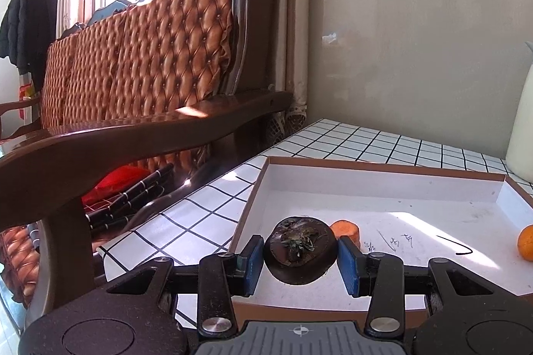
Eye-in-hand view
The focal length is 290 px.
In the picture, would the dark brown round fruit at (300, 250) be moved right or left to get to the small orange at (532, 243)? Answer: Right.
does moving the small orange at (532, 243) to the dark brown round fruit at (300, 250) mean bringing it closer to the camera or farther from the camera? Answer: Closer.
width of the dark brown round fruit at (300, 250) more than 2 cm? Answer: Yep.
